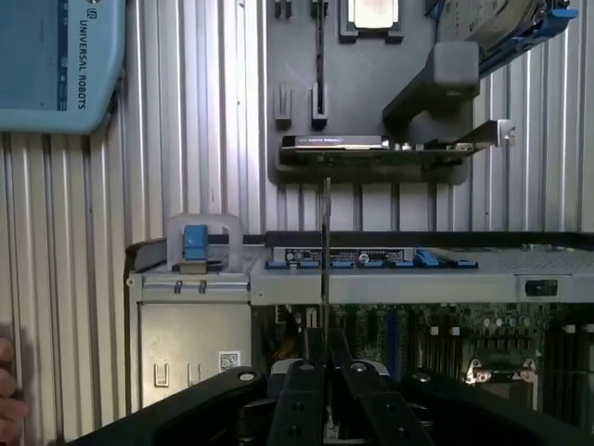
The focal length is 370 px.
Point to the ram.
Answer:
(326, 252)

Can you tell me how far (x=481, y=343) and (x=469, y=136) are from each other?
8.12 inches

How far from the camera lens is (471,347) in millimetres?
371

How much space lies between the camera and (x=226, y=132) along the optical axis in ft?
1.241

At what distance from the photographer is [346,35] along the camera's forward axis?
0.355m

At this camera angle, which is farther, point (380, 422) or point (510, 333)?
point (510, 333)

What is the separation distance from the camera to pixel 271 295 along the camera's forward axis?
21.2 cm

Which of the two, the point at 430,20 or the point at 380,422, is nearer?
the point at 380,422

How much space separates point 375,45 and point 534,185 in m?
0.225

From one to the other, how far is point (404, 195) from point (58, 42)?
1.188ft

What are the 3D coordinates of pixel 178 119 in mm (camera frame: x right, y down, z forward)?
(-121, -111, 376)

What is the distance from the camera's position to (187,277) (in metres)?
0.215

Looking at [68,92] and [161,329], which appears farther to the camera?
[68,92]

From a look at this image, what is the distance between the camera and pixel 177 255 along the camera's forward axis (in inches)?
9.43

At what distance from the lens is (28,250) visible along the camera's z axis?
0.375 metres

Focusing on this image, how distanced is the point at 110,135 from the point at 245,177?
0.145 m

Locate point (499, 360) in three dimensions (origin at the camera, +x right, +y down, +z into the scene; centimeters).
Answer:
(20.9, 13.7, 37.2)

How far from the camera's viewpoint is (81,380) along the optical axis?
0.382m
